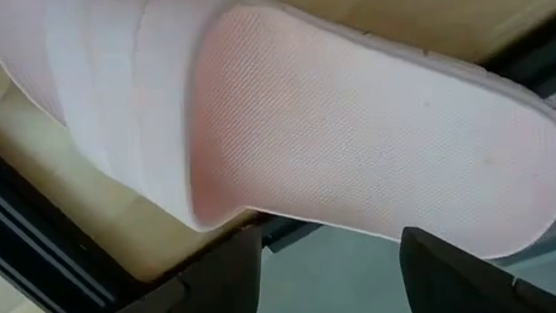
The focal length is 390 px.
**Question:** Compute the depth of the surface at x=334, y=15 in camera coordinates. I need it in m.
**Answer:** 0.164 m

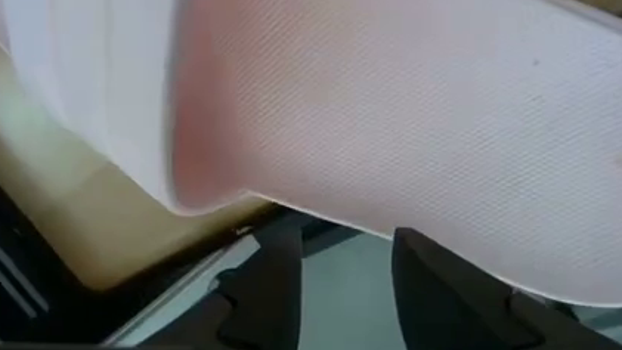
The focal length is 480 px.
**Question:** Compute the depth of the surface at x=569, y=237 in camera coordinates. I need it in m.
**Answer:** 0.131 m

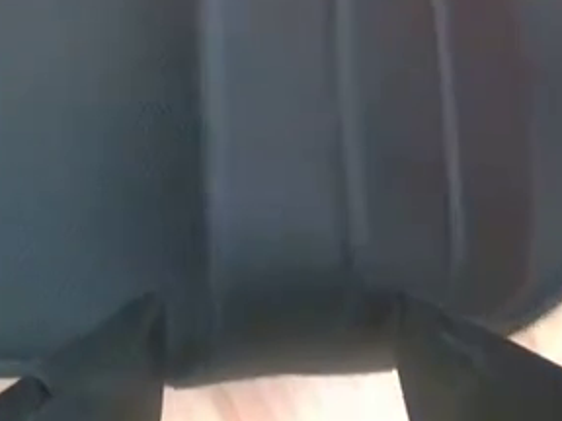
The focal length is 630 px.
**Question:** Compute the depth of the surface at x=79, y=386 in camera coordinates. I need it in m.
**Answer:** 0.065 m

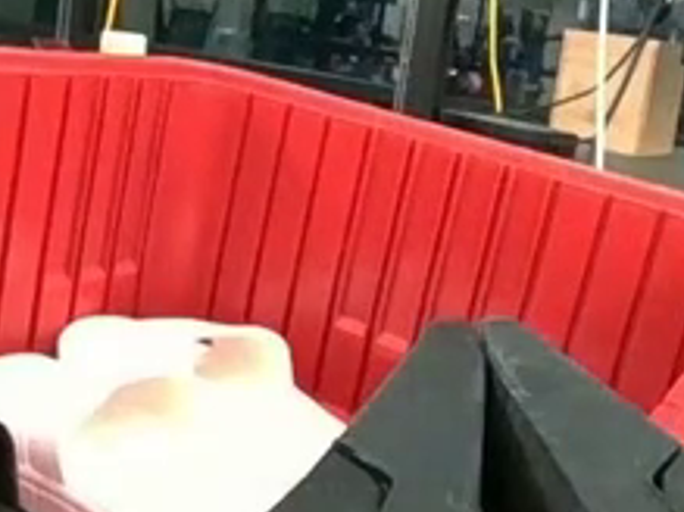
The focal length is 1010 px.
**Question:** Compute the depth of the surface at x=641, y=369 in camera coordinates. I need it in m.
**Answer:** 0.577 m

